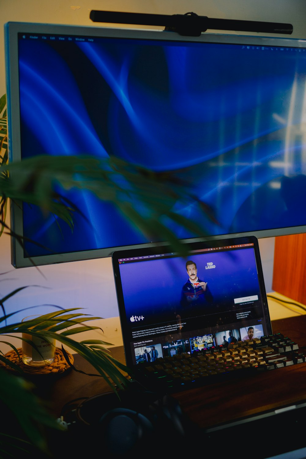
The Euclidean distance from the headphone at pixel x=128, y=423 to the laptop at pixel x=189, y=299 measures 34.6 cm.
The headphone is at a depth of 88.8 cm.
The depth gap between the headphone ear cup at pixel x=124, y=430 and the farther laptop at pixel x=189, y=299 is 29.9 cm.
